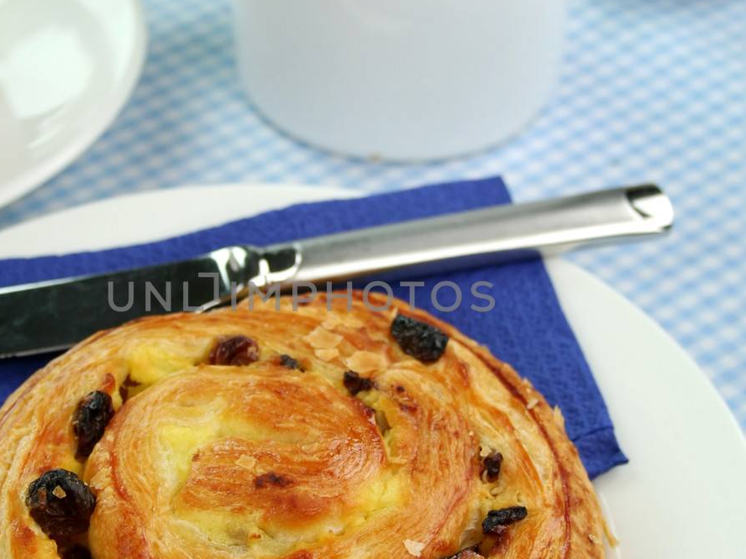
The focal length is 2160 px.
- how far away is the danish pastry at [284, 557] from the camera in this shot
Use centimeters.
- Approximately 36.4cm.
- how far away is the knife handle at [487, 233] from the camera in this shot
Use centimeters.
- Approximately 43.1cm.
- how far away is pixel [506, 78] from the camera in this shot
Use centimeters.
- Approximately 49.6cm.
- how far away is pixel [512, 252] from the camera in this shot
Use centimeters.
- Approximately 42.9cm.
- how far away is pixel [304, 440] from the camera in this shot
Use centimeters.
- Approximately 37.7cm.
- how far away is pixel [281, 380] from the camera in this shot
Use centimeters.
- Approximately 38.6cm.
